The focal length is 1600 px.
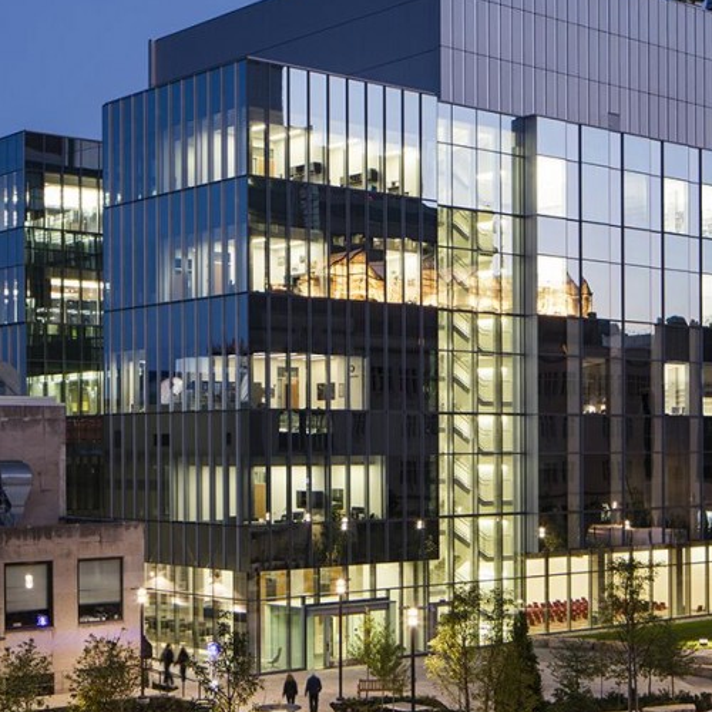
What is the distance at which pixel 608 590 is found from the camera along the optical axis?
57.0 meters

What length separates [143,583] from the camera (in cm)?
5931

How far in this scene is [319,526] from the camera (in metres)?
65.2

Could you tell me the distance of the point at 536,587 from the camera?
73.1m

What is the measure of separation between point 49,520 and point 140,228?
14.8 metres

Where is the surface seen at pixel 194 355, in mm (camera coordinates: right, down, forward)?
(-6676, -30, 66052)

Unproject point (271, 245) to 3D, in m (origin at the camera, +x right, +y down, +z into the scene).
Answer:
(-3.39, -4.41, 63.91)

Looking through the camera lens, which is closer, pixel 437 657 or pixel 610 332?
pixel 437 657

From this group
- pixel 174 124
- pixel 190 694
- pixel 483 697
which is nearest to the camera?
pixel 483 697

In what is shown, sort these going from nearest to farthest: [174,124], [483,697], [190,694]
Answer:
[483,697] → [190,694] → [174,124]

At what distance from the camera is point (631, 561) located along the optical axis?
192 feet

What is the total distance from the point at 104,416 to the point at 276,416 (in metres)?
10.6

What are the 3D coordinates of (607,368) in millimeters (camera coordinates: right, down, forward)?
(12013, 578, 76463)

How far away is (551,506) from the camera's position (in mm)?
73867

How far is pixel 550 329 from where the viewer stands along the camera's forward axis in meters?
74.2

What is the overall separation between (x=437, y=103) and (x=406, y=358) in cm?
1131

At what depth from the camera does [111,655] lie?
152ft

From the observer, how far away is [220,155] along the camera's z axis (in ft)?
213

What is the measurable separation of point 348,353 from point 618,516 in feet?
60.3

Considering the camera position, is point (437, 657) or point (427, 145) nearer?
point (437, 657)

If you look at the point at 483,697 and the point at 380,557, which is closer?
the point at 483,697

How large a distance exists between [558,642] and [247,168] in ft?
79.1

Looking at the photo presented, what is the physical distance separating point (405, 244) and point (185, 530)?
1516cm
